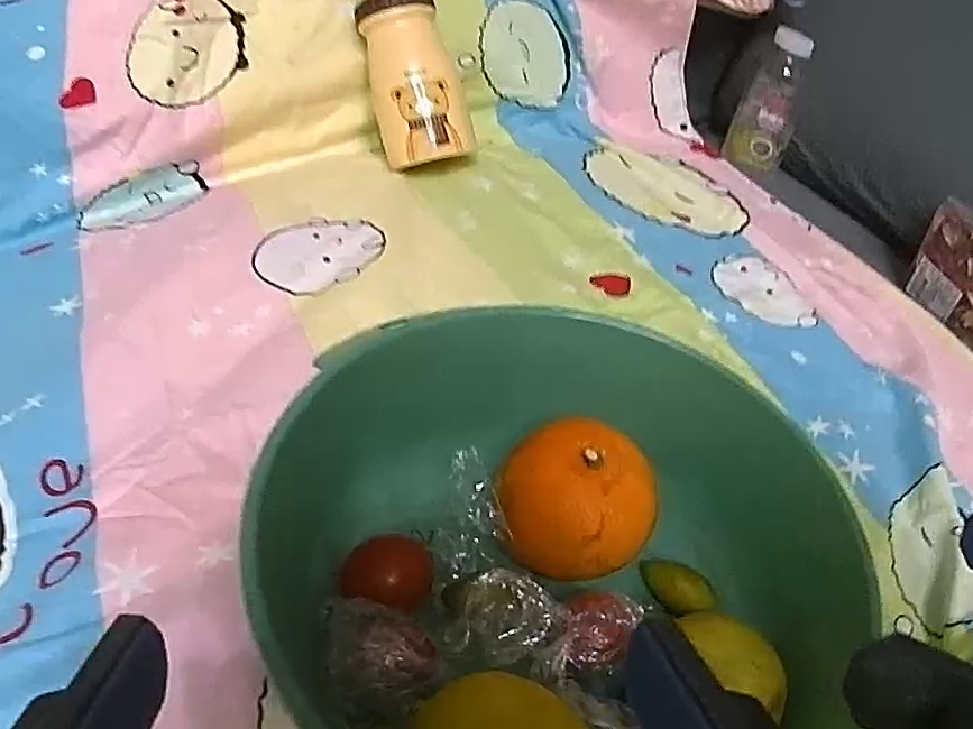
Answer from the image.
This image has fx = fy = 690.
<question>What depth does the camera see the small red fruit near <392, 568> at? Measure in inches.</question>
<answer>9.6</answer>
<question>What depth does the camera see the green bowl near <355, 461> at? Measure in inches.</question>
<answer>9.9</answer>
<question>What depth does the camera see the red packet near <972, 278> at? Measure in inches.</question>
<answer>16.6</answer>
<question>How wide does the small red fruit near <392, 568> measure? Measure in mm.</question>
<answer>32</answer>
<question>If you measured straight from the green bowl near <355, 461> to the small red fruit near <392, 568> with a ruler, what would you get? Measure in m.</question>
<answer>0.041</answer>
